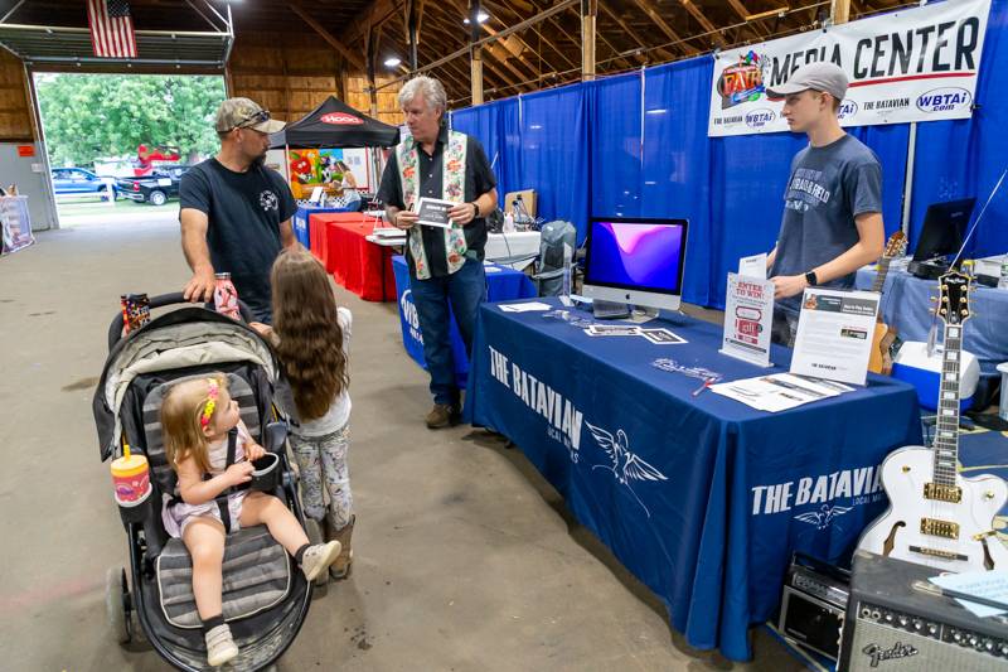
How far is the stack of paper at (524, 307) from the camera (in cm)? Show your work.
Endpoints: (499, 308), (551, 305)
Physical span ≈ 25.3 cm
Apparent span = √((551 - 499)² + (308 - 305)²) = 52 px
Focal length ≈ 640 px
Distance from the camera = focal length · physical span / apparent span = 640 · 25.3 / 52 = 311.4 cm
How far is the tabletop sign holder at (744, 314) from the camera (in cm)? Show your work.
Endpoints: (753, 276), (744, 361)
Physical span ≈ 27.8 cm
Apparent span = √((753 - 744)² + (361 - 276)²) = 85 px
Distance from the camera = focal length · physical span / apparent span = 640 · 27.8 / 85 = 209.3 cm
